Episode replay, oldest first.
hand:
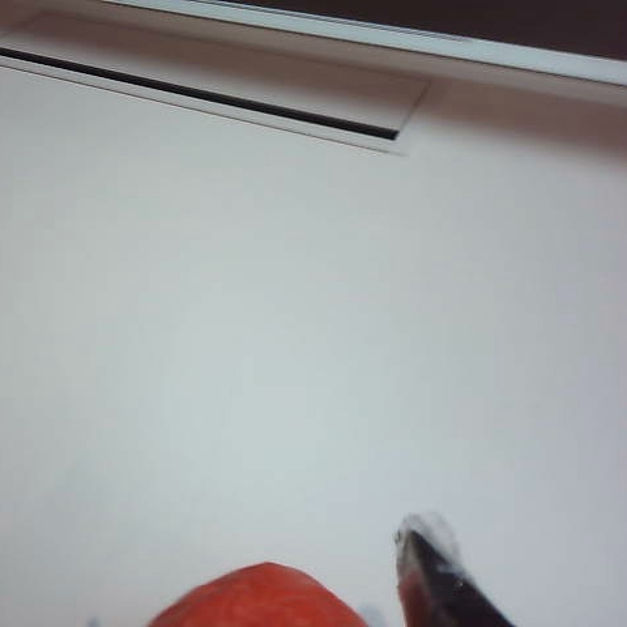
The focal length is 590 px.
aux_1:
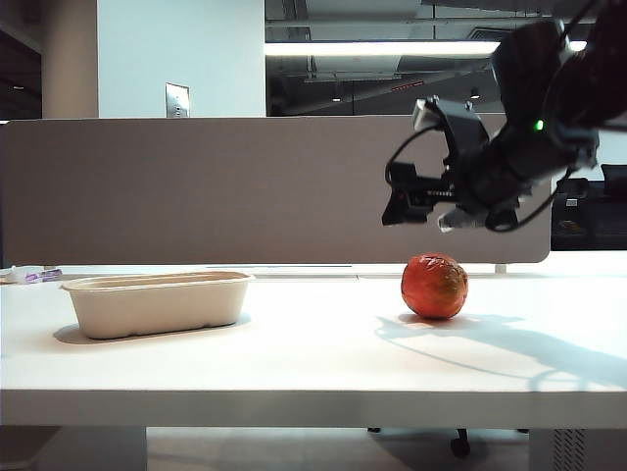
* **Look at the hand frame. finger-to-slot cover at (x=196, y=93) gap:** 44 cm
